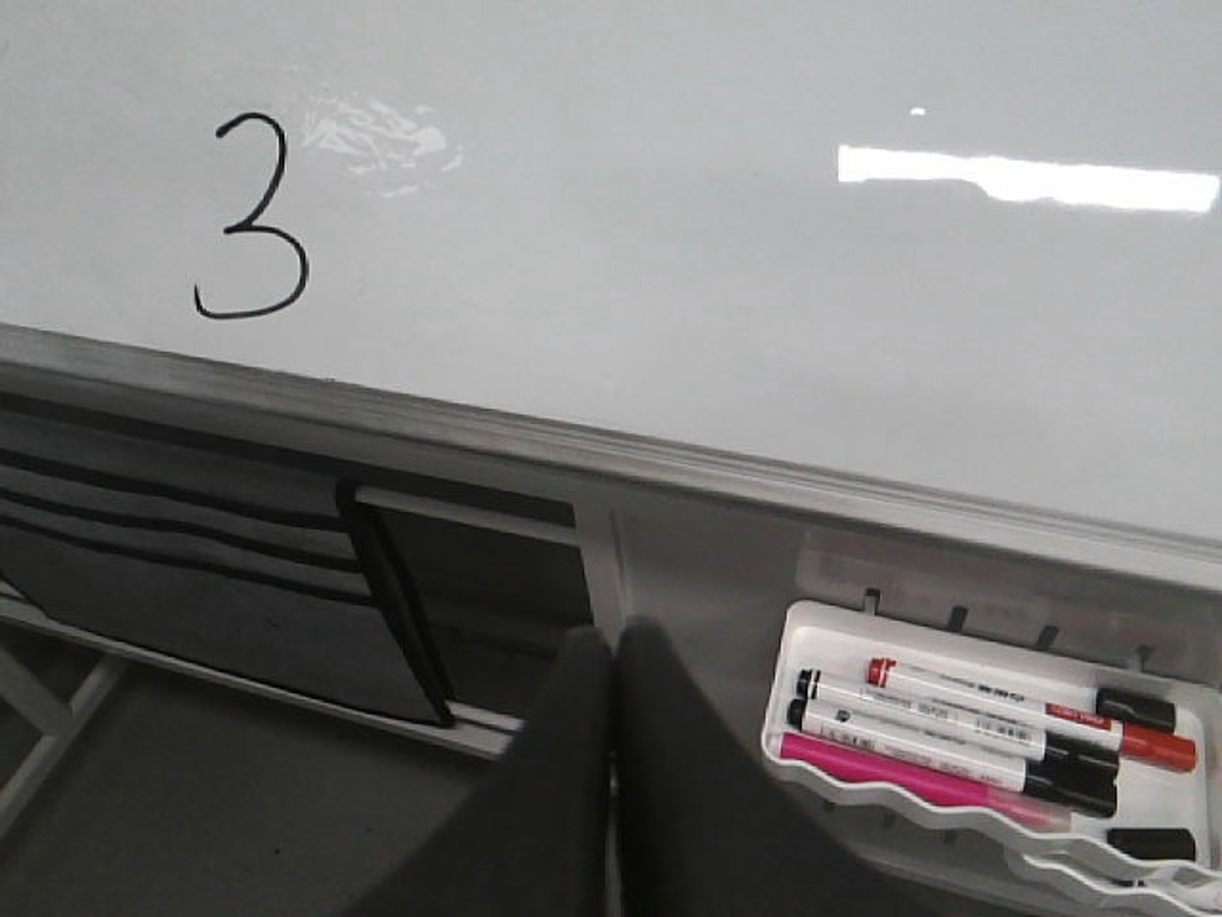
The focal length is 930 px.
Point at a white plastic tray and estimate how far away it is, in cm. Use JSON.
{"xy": [829, 639], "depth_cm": 47.3}
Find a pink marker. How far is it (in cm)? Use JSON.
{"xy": [854, 765], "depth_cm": 43.4}
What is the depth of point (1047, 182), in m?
0.309
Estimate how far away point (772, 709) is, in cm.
44.5
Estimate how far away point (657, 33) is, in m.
0.334
